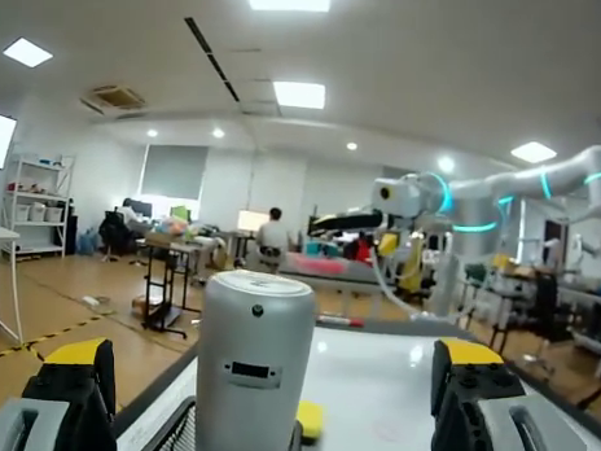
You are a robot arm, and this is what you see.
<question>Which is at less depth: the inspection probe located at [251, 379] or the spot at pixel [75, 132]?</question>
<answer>The inspection probe located at [251, 379].</answer>
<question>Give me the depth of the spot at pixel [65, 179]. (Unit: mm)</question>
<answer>Approximately 3433 millimeters.</answer>
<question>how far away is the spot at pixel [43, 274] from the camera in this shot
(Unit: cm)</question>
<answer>Approximately 220.3 centimeters.</answer>
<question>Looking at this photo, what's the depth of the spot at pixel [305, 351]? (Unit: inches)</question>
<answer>Approximately 4.1 inches.</answer>
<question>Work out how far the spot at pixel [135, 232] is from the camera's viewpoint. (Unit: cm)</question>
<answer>Approximately 454.6 centimeters.</answer>
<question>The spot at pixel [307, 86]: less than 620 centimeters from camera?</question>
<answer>Yep.</answer>
